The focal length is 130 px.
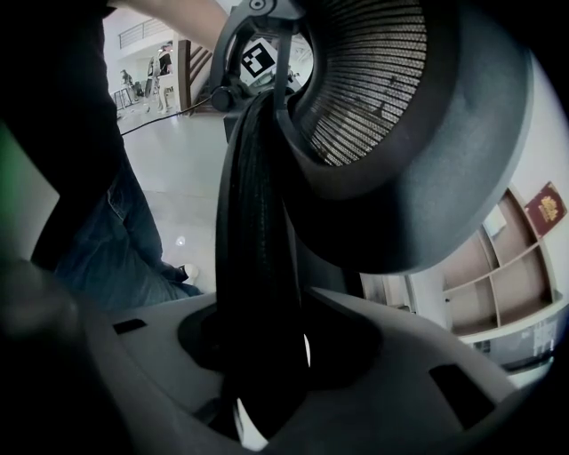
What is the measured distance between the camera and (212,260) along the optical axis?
95.3cm

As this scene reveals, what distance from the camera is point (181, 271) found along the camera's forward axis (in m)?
0.80

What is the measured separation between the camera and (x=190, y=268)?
33.78 inches

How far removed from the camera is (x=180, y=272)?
2.541 ft

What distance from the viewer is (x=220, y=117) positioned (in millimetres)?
1851

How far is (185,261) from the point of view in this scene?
89.6 centimetres
